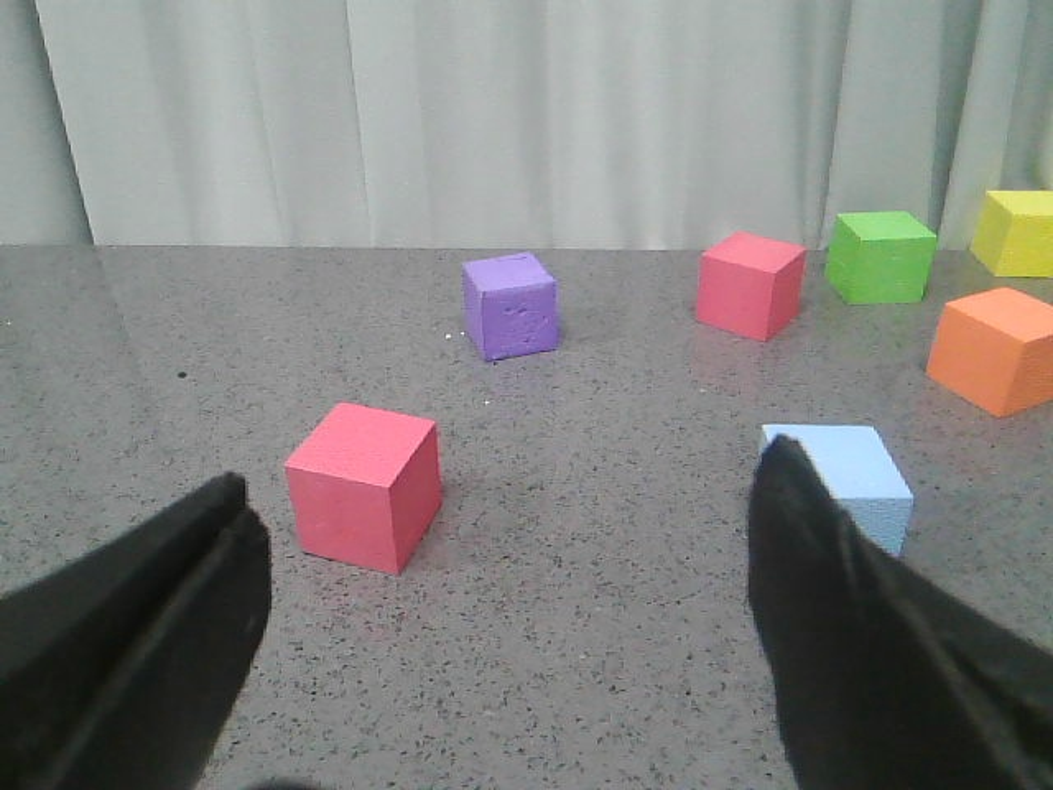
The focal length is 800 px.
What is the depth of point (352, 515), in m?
0.41
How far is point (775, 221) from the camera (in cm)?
77.8
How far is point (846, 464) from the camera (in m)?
0.41
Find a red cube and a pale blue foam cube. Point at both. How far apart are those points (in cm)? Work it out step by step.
Red cube: at (364, 473), depth ≈ 40.5 cm
Pale blue foam cube: at (849, 456), depth ≈ 41.3 cm
Offset across the image ≈ 24.6 cm
Depth offset = 41.3 − 40.5 = 0.8 cm
Distance = √(offset across the image² + depth offset²) = √(24.6² + 0.8²) = 24.6 cm
